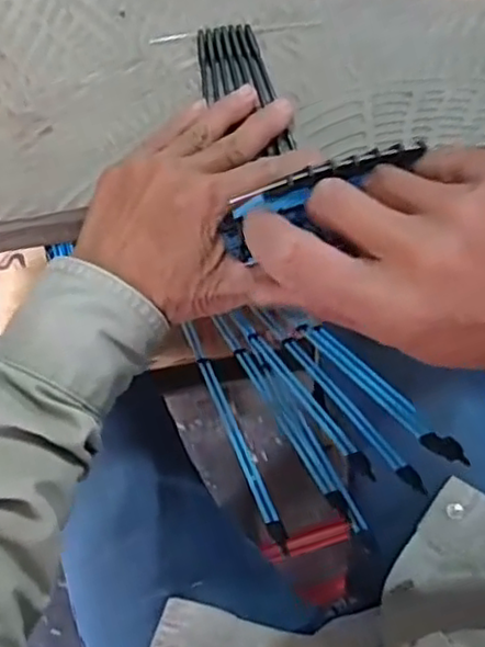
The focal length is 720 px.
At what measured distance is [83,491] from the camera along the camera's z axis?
1.727 feet

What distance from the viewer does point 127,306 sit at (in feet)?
1.051

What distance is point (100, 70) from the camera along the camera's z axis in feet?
1.298

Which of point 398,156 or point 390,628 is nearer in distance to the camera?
point 398,156

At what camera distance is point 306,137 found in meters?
0.389

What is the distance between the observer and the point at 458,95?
0.402m

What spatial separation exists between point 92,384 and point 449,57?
0.273m

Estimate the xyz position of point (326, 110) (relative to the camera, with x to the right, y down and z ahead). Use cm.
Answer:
(4.6, -11.8, 39.5)

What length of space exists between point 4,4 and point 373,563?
1.505 feet

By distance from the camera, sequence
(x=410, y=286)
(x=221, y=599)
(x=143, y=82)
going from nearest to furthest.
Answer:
(x=410, y=286), (x=143, y=82), (x=221, y=599)

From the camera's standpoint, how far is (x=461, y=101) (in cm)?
40.0

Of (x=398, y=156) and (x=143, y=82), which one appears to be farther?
(x=143, y=82)

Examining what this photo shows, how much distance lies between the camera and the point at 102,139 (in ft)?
1.262

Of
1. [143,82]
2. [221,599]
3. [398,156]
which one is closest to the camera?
[398,156]

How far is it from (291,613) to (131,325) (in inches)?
11.54

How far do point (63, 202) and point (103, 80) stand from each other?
76 mm

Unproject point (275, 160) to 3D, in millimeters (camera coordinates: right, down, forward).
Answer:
(16, -81, 357)

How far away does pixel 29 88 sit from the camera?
0.390m

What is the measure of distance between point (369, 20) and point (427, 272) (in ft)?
0.771

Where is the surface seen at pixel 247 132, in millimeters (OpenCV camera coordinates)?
(2, -99, 367)

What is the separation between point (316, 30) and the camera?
1.333ft

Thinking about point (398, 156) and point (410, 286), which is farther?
point (398, 156)

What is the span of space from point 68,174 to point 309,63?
14.8 centimetres
